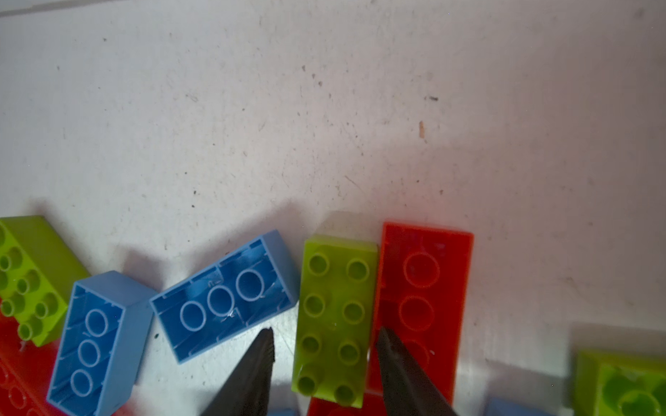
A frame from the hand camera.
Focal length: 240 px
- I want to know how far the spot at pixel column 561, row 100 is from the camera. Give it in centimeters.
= 11
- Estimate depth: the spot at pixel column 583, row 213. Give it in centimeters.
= 11
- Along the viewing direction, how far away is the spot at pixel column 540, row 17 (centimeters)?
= 11
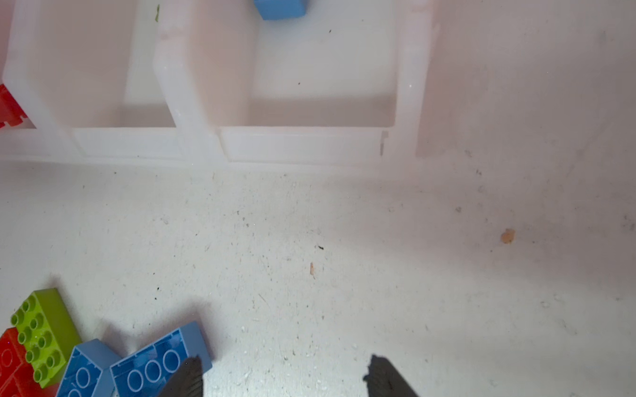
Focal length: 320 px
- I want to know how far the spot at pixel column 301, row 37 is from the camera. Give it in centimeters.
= 22
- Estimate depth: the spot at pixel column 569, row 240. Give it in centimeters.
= 18
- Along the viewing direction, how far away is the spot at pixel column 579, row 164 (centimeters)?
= 18
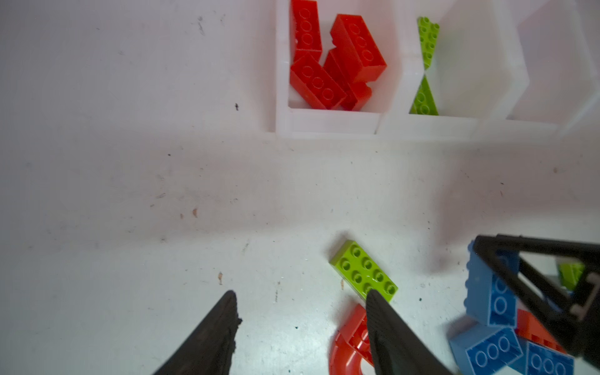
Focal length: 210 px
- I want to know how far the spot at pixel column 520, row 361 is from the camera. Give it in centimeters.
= 22
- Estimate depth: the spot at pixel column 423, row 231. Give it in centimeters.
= 25
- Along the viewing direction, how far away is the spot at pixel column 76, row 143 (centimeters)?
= 20
